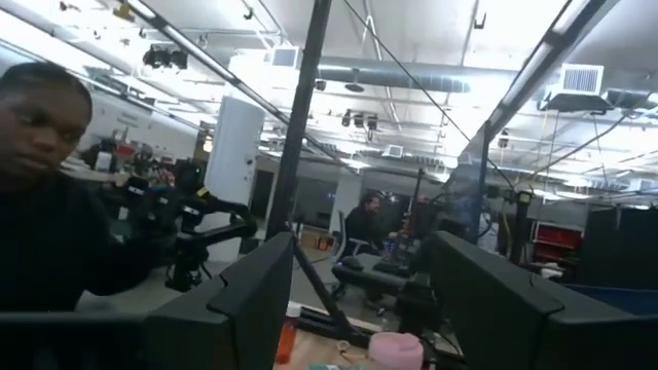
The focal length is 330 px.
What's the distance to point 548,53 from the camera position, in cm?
201.7cm
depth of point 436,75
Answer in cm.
333.5cm
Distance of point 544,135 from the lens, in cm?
421.1cm
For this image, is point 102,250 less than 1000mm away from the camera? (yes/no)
yes
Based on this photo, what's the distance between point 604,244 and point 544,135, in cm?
155.8cm
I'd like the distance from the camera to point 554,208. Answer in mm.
4233mm
